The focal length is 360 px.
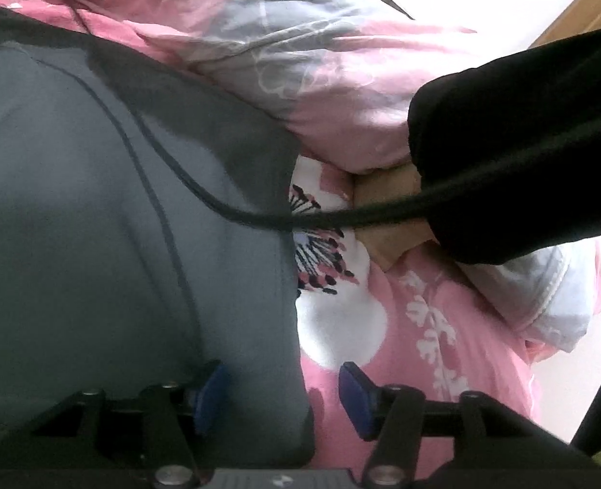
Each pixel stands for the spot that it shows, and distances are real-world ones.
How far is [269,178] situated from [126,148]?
110 millimetres

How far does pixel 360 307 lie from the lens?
25.2 cm

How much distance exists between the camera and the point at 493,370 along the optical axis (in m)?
0.310

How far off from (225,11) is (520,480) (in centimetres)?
37.8

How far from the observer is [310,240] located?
0.882 feet

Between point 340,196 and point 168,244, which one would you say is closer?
point 168,244

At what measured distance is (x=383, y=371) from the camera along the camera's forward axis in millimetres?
224

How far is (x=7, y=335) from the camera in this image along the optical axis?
9.8cm

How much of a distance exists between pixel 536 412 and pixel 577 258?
0.191 metres

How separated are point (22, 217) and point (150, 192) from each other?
2.76 inches

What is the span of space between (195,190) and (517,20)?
1803mm

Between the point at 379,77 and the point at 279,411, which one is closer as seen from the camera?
the point at 279,411

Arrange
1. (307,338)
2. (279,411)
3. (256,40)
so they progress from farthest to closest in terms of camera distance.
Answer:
1. (256,40)
2. (307,338)
3. (279,411)

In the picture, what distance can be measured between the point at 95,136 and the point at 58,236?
69mm

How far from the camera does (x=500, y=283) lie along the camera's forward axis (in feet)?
1.133

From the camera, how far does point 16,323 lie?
0.102m

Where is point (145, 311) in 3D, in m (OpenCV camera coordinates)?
(-0.066, 0.027, 0.142)

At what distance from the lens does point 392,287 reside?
12.41 inches

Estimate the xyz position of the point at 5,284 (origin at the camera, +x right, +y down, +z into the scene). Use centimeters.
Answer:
(-11.4, 1.1, 10.6)

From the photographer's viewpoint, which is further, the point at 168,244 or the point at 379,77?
the point at 379,77

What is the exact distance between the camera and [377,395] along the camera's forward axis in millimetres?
103

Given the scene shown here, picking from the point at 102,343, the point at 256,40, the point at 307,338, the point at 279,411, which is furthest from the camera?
the point at 256,40

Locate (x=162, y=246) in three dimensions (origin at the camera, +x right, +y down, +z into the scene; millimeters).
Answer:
(-65, 0, 164)
